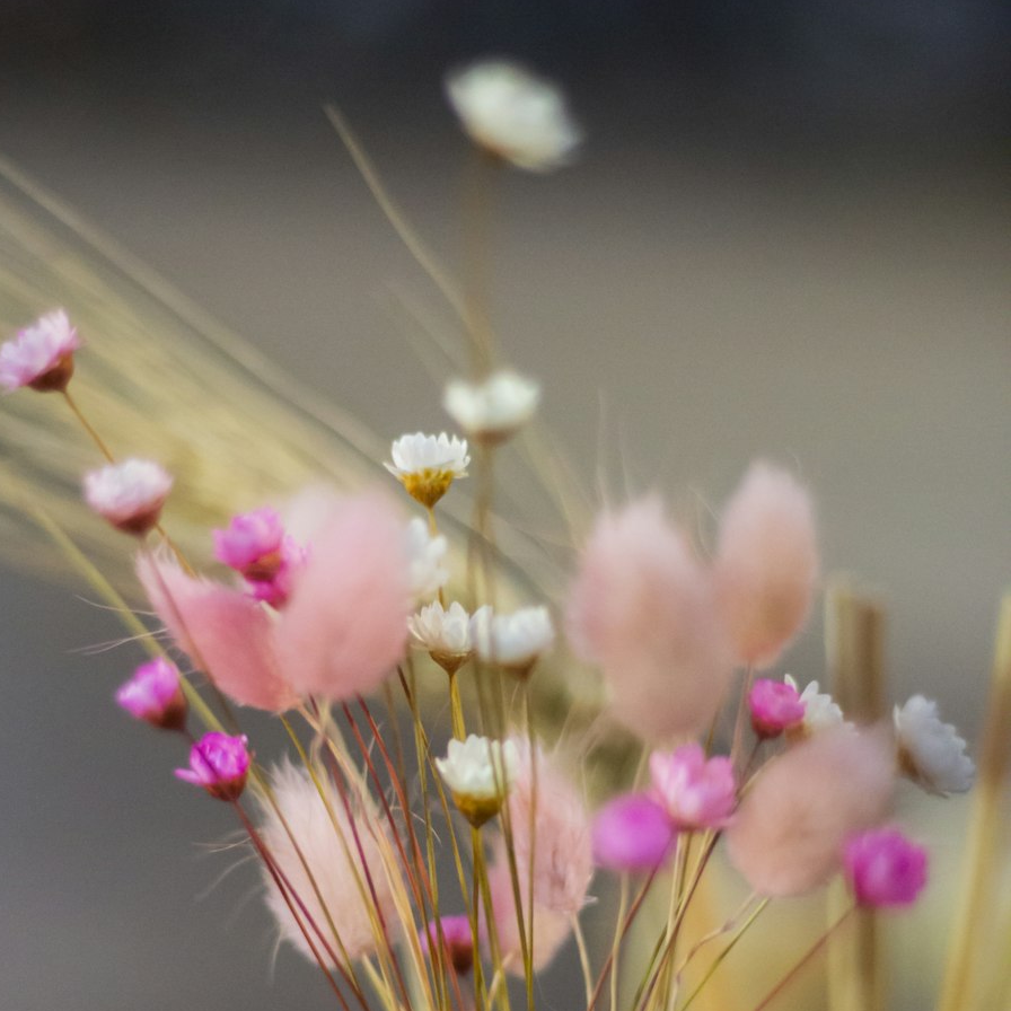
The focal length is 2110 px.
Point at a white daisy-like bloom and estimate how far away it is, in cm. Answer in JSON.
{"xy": [513, 114], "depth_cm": 23.4}
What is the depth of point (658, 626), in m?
0.253
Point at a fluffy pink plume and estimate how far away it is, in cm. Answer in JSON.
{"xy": [649, 622], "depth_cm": 25.3}
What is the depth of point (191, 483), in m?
0.379
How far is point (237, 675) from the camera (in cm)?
28.5
